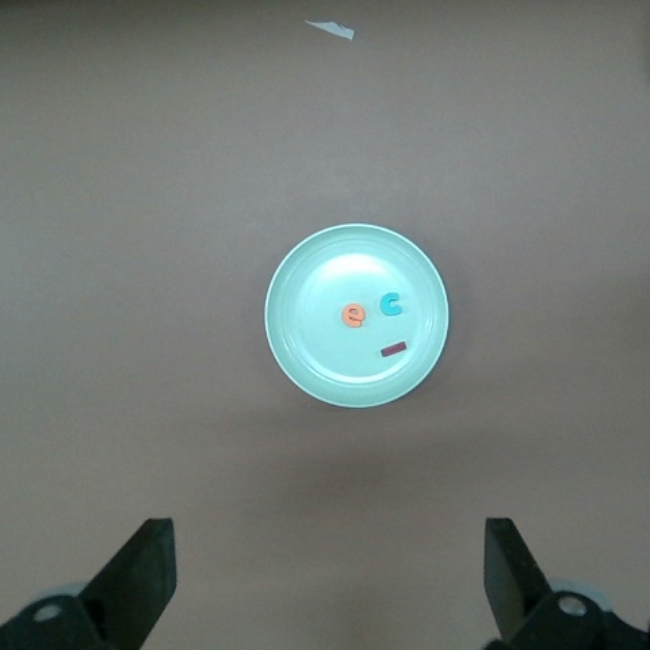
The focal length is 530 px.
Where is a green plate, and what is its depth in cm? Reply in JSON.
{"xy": [293, 337], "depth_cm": 57.8}
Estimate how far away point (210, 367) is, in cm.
59.2
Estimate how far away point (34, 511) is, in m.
0.609
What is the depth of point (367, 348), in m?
0.583
